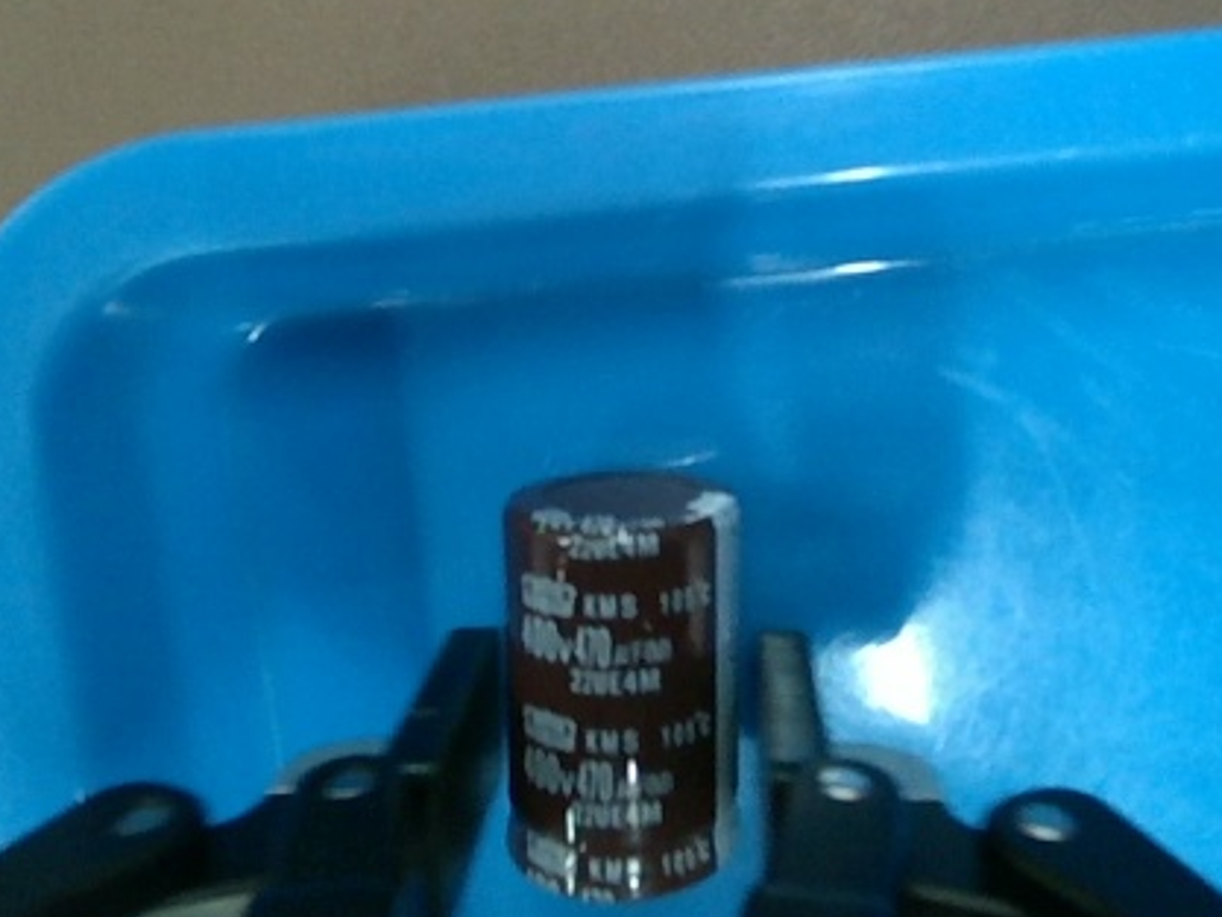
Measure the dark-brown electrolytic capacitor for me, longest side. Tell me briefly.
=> I'd put the dark-brown electrolytic capacitor at 1.9 in.
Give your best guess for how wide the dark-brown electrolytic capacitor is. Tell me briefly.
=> Looks like 1.0 in.
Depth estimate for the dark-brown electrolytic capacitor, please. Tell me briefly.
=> About 5.0 in from the camera.
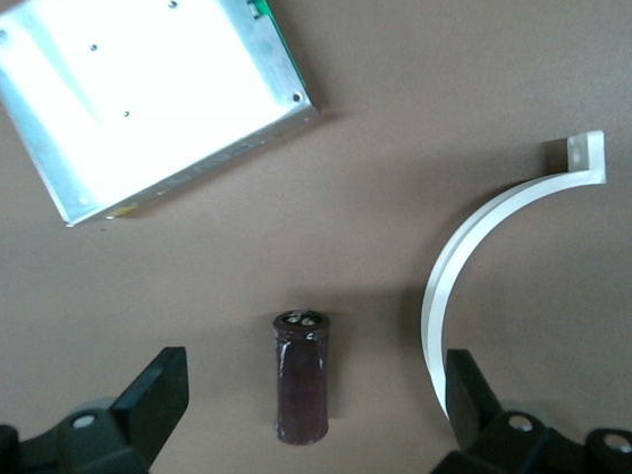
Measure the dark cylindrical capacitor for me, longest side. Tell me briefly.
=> I'd put the dark cylindrical capacitor at 2.7 in.
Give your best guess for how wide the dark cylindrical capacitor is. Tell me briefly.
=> Looks like 1.0 in.
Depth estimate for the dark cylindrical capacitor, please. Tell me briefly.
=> About 8.8 in from the camera.
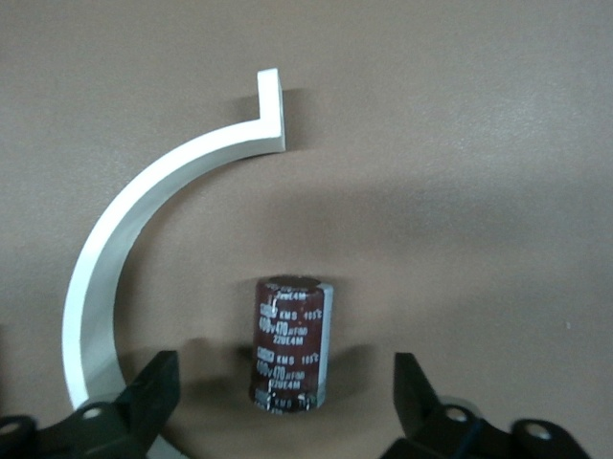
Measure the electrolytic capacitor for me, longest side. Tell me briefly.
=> I'd put the electrolytic capacitor at 2.0 in.
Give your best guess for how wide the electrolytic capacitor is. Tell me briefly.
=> Looks like 1.1 in.
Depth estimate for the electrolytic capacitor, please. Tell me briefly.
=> About 5.3 in from the camera.
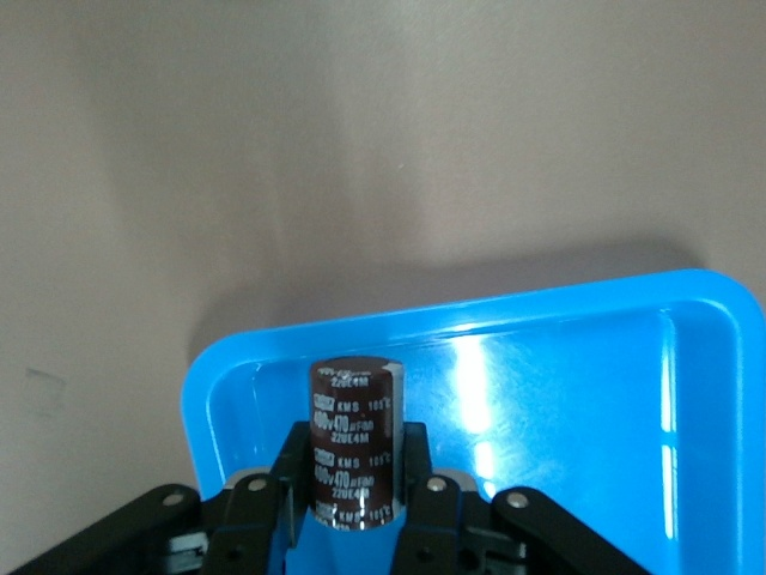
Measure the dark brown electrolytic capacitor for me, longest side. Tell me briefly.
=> I'd put the dark brown electrolytic capacitor at 2.0 in.
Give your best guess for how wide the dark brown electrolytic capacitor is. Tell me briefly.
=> Looks like 1.1 in.
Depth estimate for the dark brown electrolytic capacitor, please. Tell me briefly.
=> About 5.2 in from the camera.
